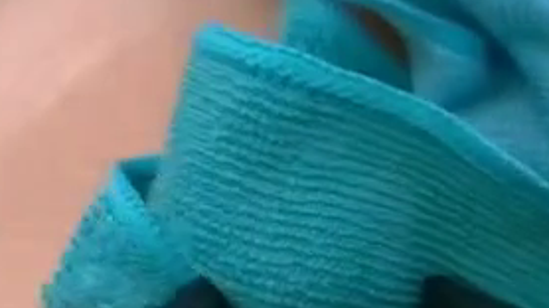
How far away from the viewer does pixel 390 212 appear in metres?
0.10

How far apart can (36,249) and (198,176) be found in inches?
2.96

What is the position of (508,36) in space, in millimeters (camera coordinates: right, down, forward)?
(42, -21, 119)

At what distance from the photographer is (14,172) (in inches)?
6.57

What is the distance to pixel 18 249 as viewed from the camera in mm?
158

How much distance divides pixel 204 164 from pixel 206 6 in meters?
0.09

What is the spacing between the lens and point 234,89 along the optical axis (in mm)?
101

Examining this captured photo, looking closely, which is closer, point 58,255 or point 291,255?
point 291,255

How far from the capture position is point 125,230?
104mm

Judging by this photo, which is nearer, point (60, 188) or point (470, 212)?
point (470, 212)

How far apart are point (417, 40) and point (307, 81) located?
0.04 m

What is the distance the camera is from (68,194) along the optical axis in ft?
0.53

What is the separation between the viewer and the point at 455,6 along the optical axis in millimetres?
125

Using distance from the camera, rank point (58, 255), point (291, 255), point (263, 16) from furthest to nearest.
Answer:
point (263, 16) → point (58, 255) → point (291, 255)

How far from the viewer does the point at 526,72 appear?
0.12 meters

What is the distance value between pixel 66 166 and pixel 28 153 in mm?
12

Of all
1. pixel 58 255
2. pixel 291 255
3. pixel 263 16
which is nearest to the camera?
pixel 291 255

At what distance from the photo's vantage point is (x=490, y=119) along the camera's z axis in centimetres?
12.0

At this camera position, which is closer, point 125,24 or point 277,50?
point 277,50

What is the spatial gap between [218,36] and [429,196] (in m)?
0.04

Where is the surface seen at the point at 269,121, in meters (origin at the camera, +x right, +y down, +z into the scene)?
(-0.001, -0.005, 0.100)

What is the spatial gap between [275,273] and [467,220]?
0.102 ft

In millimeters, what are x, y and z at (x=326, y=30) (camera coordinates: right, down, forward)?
(11, -27, 143)
